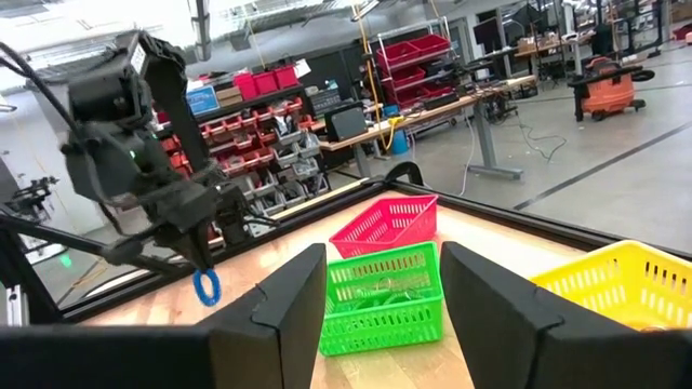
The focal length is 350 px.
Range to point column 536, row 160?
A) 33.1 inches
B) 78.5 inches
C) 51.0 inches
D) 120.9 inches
D
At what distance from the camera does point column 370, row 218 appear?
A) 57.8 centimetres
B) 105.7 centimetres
A
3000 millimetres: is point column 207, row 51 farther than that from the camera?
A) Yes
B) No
A
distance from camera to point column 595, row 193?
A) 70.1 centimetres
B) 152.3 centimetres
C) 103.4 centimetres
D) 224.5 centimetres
D
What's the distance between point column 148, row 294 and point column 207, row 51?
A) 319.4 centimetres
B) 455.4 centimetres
B
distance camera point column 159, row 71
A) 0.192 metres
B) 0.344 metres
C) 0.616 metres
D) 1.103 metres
C
